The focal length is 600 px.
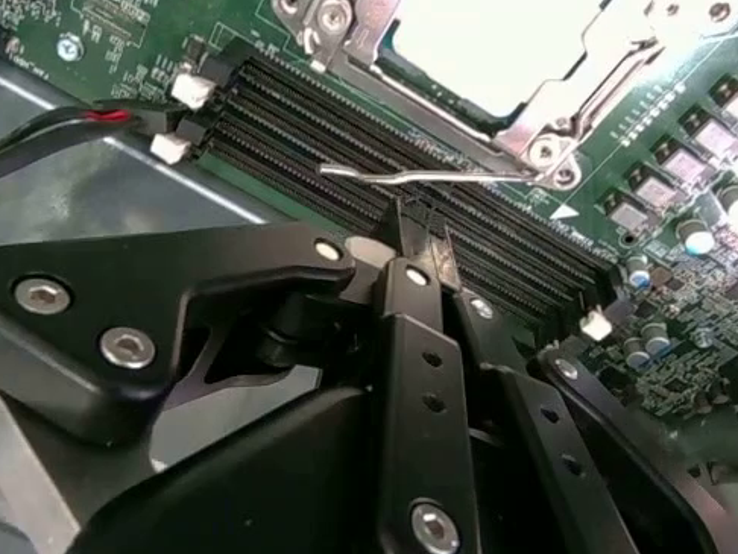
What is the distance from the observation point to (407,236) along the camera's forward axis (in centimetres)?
14.1

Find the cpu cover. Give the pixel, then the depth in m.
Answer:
(579, 103), 0.163 m

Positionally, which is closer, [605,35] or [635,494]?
[635,494]

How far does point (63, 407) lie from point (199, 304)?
2.6 cm

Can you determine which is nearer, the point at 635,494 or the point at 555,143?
the point at 635,494

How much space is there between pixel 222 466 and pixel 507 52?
5.11 inches

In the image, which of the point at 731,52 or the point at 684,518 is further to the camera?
the point at 731,52

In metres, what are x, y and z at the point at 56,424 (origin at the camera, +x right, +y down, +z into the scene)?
(-0.036, 0.017, 0.069)

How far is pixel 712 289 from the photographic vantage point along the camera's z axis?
0.660ft

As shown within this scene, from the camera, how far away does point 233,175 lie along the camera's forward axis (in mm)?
195

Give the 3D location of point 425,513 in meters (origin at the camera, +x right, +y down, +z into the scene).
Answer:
(0.006, 0.026, 0.066)

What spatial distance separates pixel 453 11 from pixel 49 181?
0.12 m

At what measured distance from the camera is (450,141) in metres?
0.18

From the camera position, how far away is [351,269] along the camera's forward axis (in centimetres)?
11.5

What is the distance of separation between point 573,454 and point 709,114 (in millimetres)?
119

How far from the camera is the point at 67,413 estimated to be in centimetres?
6.8

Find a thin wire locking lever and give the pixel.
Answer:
(465, 176)

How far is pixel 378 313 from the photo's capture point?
4.25 inches

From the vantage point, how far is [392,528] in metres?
0.06
